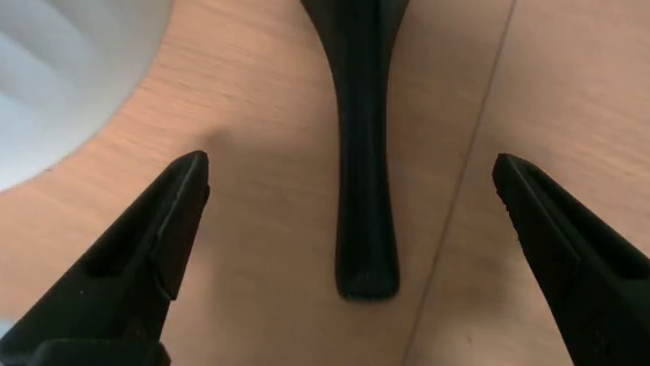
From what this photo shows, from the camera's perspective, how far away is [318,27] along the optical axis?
14.9 centimetres

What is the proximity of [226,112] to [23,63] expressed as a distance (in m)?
0.073

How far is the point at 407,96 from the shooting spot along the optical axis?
152mm

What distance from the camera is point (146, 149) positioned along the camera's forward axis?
0.160m

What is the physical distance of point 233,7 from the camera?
161 mm

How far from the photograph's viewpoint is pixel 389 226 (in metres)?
0.142

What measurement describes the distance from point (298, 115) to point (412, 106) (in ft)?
0.152

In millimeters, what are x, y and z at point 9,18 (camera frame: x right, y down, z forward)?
(-106, -56, 126)

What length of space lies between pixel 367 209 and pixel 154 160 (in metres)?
0.092

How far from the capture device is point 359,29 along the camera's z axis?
0.466ft

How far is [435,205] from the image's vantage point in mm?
148

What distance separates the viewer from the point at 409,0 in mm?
153

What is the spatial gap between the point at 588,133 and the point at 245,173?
0.137 m

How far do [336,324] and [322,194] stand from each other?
5.1 centimetres

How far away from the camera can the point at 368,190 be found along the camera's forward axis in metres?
0.139

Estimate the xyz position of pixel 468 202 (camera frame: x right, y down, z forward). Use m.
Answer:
(0.056, 0.007, 0.148)

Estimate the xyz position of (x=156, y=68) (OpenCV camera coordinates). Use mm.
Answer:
(-73, -50, 162)

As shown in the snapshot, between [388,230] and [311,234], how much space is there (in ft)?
0.101
